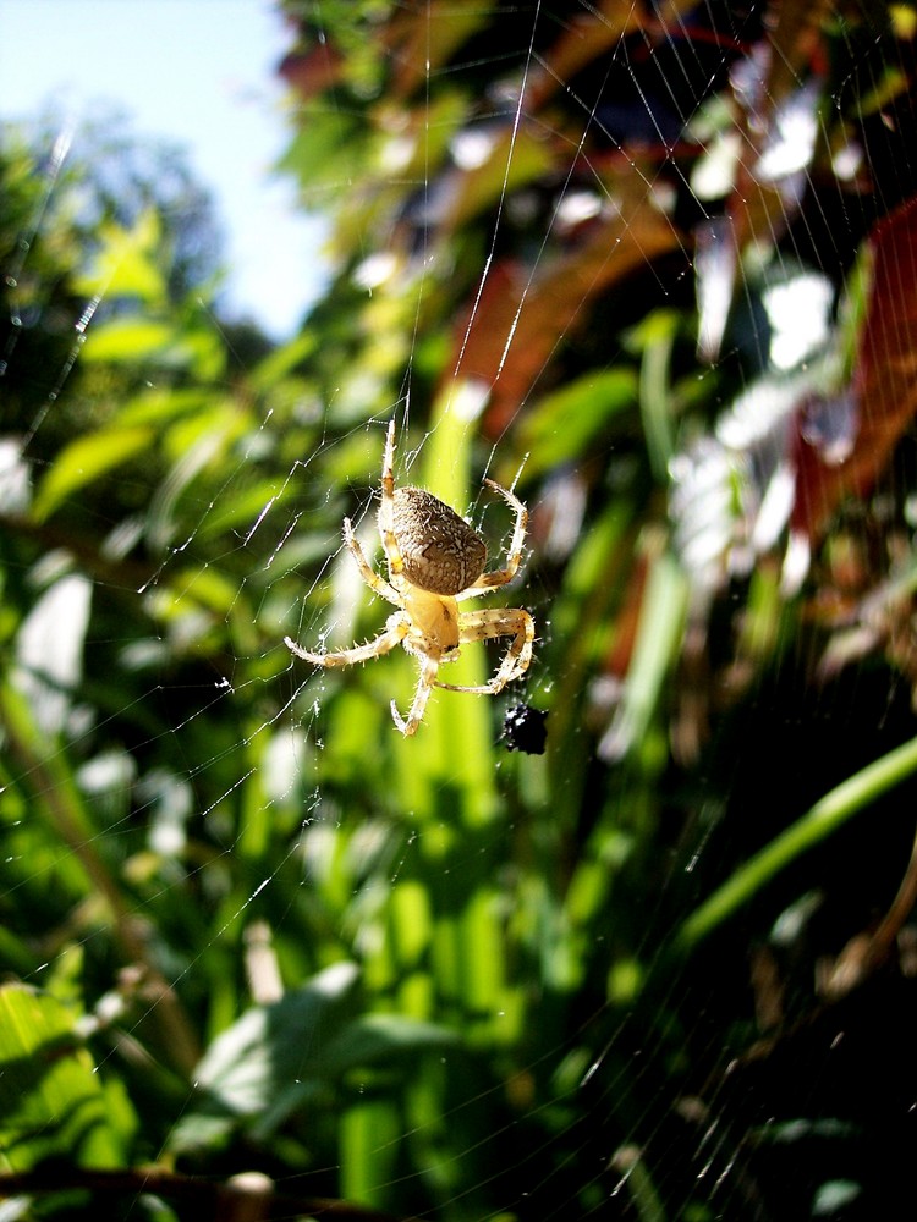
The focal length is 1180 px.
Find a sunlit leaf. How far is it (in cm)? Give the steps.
Pixel: (88, 464)
Opposite edges: (34, 505), (146, 428)
Apparent span = sqrt((146 - 34)**2 + (505 - 428)**2) = 136 px
Physical span ~ 6.0 cm
Distance from the camera = focal length * physical span / apparent span = 1180 * 6.0 / 136 = 52.1 cm
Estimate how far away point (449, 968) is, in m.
0.42
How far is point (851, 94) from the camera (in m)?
0.41
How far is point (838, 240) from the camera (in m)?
0.44
